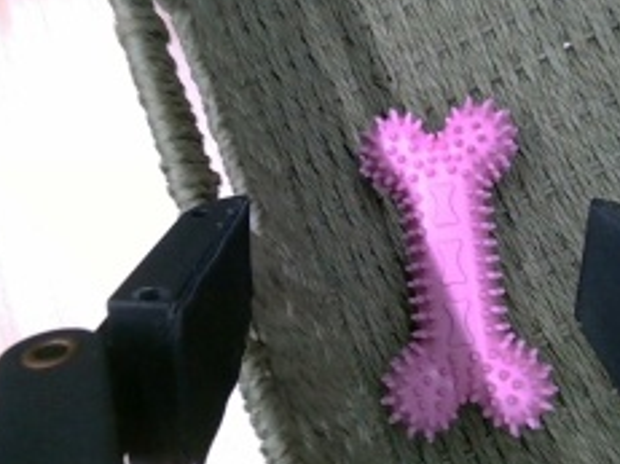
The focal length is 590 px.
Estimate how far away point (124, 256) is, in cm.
25.9
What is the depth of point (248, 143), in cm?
20.4
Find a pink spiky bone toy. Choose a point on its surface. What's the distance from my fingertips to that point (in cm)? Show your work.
Where the fingertips would meet: pixel (404, 226), depth ≈ 11.2 cm
Pink spiky bone toy: pixel (454, 266), depth ≈ 20.0 cm
Ahead = object depth - fingertip depth = 20.0 - 11.2 = 8.8 cm
Right of the fingertips ≈ 2.4 cm
Down from the fingertips ≈ 1.9 cm
Total distance = √(ahead² + right² + down²) = √(8.8² + 2.4² + 1.9²) = 9.3 cm
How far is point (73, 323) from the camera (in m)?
0.258
